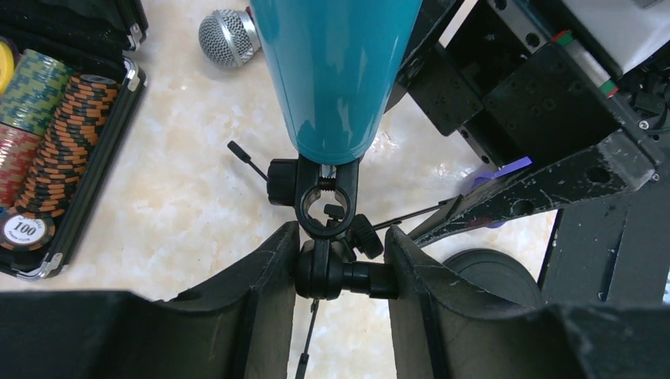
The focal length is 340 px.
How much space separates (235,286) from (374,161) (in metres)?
0.270

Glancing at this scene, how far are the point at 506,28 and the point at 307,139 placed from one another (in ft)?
0.369

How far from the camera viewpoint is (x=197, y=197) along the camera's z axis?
12.93 inches

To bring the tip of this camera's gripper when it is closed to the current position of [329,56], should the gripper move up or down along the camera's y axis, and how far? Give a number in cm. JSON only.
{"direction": "up", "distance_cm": 4.7}

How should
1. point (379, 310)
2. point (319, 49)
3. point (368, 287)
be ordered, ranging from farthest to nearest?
point (368, 287), point (379, 310), point (319, 49)

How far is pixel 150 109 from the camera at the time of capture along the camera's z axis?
1.103 ft

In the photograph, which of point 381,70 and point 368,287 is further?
point 368,287

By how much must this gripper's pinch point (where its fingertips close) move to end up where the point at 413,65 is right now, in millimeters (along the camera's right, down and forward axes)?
(36, -81, 18)

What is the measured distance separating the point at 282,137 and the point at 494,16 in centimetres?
22.8

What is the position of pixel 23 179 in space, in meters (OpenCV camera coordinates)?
(-0.275, -0.009, 0.292)

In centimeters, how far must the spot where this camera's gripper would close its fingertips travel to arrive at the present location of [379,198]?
19.2

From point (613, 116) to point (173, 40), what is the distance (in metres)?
0.373

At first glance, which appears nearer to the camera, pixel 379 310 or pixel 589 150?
pixel 379 310

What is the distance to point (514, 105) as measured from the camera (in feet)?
0.496

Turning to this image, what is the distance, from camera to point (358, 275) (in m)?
0.116

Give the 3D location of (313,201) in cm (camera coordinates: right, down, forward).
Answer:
(-1.0, 0.5, 12.7)

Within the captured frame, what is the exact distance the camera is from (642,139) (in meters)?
0.119

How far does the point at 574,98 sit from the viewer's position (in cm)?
12.7

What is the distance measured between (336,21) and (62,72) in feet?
1.148

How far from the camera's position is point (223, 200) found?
0.329m

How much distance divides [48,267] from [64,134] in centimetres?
11.2

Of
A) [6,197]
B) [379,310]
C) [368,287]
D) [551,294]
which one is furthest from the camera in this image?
[551,294]

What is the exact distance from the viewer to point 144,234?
32.2cm

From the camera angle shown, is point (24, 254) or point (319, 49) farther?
point (24, 254)

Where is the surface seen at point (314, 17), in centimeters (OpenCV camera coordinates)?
(-0.5, -3.2, 6.3)

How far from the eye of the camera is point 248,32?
307 millimetres

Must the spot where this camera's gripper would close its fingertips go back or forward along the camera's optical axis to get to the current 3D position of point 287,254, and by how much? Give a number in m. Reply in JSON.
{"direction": "back", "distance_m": 0.041}
